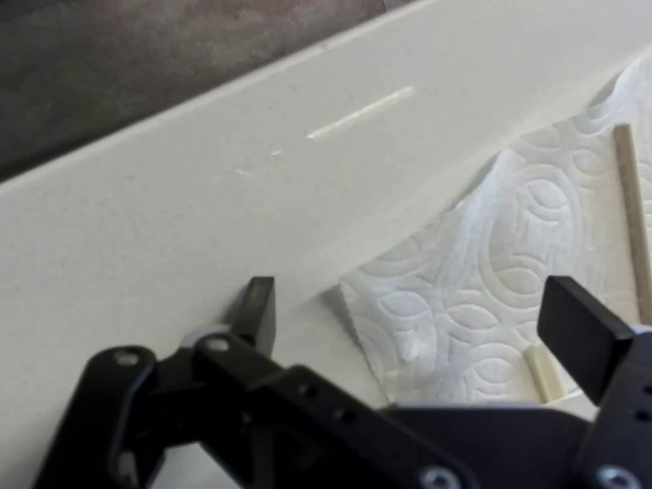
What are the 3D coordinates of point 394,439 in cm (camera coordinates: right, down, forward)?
(1.1, 3.0, 7.7)

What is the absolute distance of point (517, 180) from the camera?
19.2 centimetres

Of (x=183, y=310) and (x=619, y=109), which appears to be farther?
(x=619, y=109)

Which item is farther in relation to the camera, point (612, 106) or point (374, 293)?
point (612, 106)

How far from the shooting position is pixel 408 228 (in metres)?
0.177

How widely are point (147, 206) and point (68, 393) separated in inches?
2.26

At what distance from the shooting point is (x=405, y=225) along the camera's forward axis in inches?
6.93

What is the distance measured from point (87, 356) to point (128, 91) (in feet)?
2.744

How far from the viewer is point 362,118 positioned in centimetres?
16.4

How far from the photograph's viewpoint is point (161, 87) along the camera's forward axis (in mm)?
889

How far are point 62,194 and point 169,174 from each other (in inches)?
1.11

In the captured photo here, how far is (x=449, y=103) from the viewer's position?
0.177 metres

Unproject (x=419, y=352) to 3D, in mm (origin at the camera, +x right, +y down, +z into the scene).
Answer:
(34, 40, 184)

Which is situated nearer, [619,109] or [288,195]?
[288,195]

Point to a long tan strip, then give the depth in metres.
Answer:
(635, 223), 0.225 metres

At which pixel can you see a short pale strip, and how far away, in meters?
[543, 373], 0.210 meters

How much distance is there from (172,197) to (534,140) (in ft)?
0.447

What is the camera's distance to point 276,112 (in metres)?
0.151

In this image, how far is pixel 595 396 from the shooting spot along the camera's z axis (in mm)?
133
